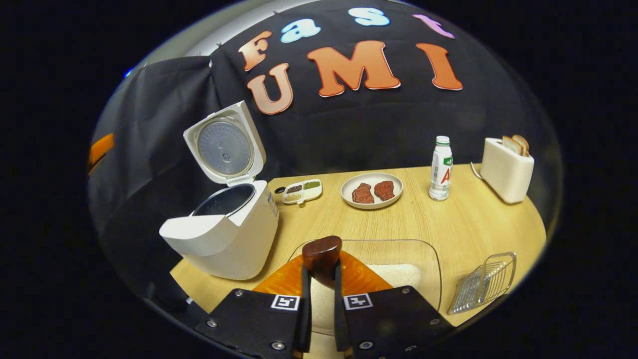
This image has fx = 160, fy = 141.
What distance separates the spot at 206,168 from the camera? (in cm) 43.4
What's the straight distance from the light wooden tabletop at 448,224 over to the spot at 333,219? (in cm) 31.6
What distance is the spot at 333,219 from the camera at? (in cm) 44.3
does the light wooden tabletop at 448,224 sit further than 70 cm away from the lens no
